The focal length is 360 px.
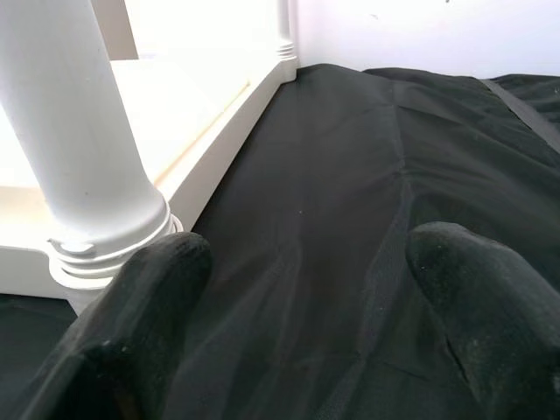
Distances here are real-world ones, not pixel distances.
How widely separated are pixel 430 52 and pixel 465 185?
12.94 inches

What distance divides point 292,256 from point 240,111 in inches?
7.33

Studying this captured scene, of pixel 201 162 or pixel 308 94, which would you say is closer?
pixel 201 162

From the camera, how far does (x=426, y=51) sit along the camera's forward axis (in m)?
0.50

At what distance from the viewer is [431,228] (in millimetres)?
96

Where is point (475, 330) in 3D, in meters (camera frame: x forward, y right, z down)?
(0.071, 0.040, 0.025)

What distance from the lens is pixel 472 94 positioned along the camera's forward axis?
17.40 inches

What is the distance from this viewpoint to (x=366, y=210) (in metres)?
0.24

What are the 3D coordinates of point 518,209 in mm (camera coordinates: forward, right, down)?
(229, 157, 3)

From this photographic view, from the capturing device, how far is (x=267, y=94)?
443 mm

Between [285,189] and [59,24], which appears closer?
[59,24]

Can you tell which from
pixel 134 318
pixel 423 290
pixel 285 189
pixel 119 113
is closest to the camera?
pixel 134 318

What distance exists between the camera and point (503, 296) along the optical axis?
6.6 centimetres

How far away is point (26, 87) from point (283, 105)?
0.35 meters

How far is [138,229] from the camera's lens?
14.8 centimetres

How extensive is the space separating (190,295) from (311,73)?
0.52 metres

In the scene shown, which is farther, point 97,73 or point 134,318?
point 97,73

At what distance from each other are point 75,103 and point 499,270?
135 millimetres

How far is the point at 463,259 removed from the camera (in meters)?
0.08

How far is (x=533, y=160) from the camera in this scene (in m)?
0.29

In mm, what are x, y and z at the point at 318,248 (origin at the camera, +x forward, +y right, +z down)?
(211, 24, 25)

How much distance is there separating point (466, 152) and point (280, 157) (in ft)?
0.53

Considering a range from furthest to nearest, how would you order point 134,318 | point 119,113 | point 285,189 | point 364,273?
point 285,189, point 364,273, point 119,113, point 134,318
